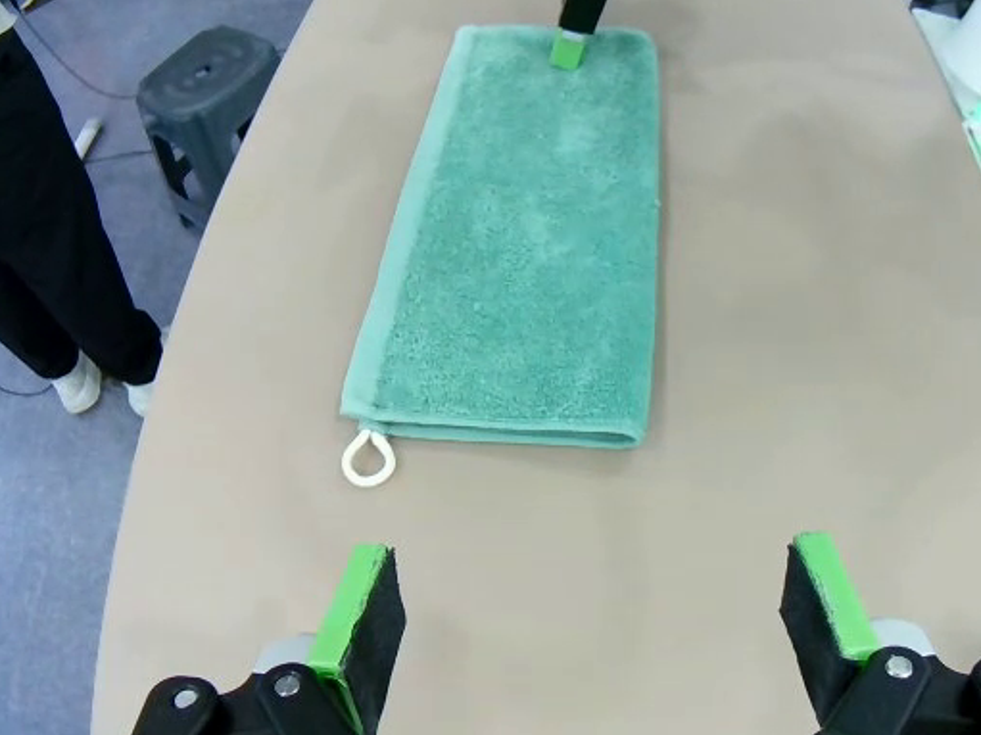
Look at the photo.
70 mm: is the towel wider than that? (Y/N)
Y
